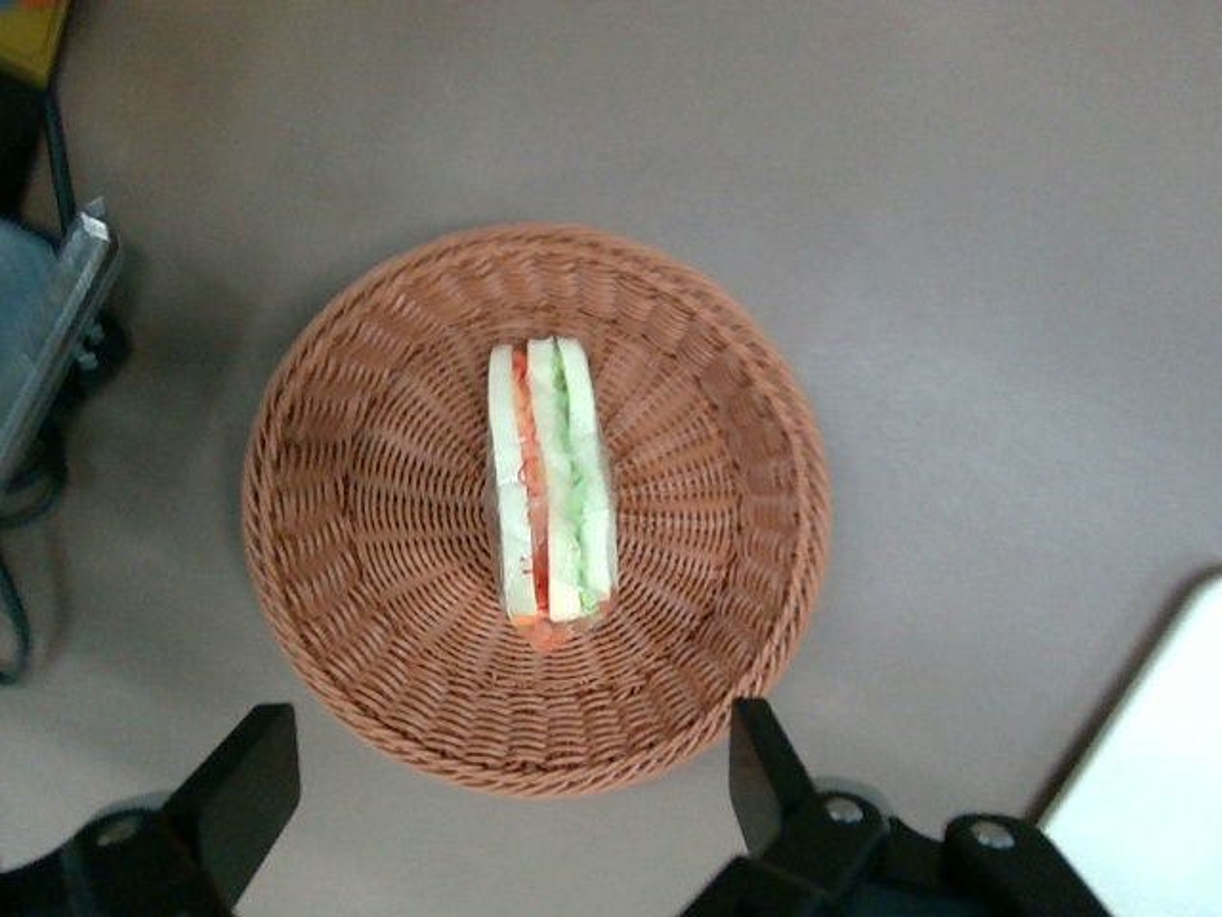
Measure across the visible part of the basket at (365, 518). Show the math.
True size ≈ 29.1 cm
Edges: (324, 699), (748, 317)
Size in the image = √((748 − 324)² + (699 − 317)²) = 571 px
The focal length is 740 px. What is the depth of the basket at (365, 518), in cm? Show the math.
Depth = focal length × true size ÷ size in the image = 740 × 29.1 ÷ 571 = 37.7 cm
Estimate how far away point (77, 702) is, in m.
0.440
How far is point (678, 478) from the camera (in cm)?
40.6
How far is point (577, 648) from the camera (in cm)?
42.6
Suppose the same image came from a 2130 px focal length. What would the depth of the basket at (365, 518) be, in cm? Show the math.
Depth = focal length × true size ÷ size in the image = 2130 × 29.1 ÷ 571 = 108.6 cm
